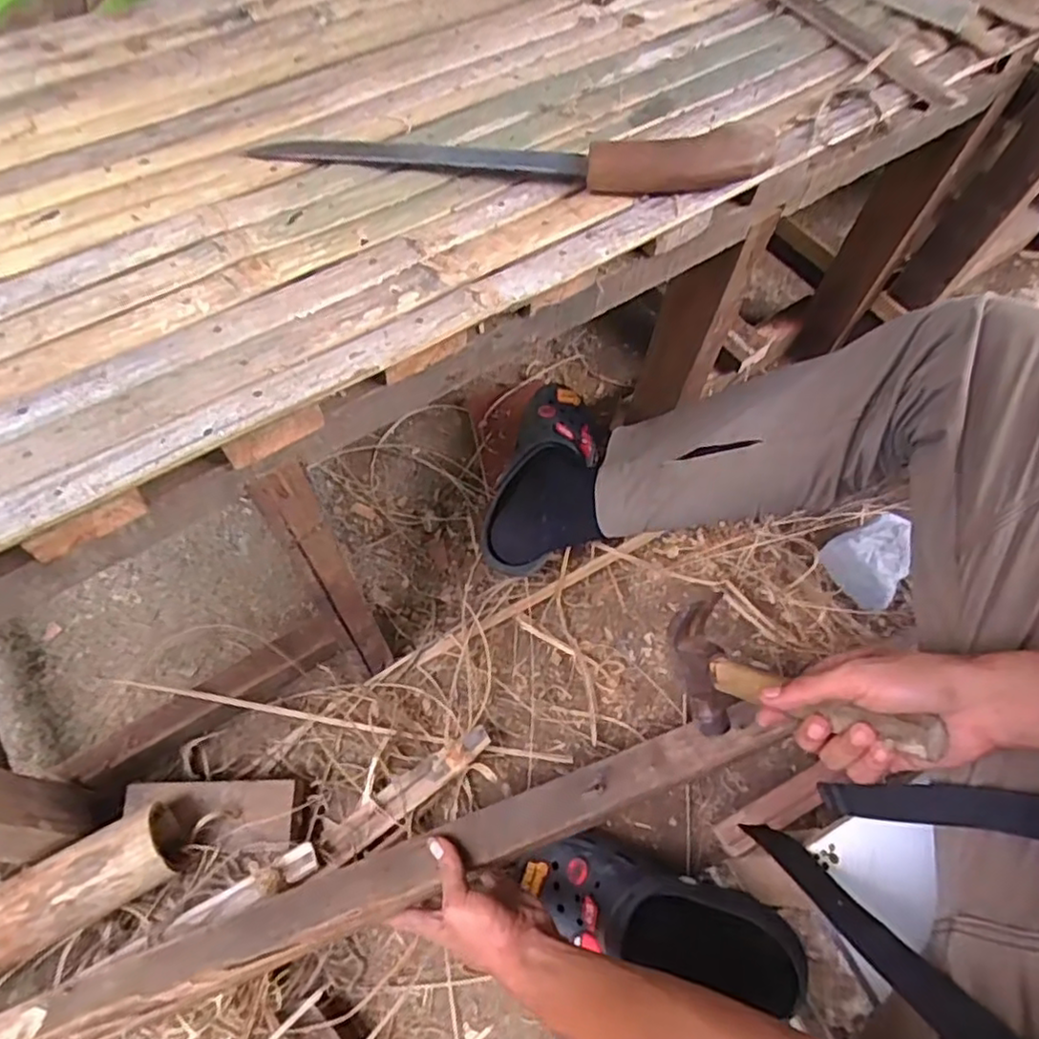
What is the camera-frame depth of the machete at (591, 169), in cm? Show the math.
Edge pixels: (248, 156), (774, 137)
Real span across the line of sight ≈ 36.2 cm
Apparent span = √((774 - 248)² + (156 - 137)²) = 526 px
Focal length ≈ 670 px
Depth = focal length · real span / apparent span = 670 · 36.2 / 526 = 46.1 cm
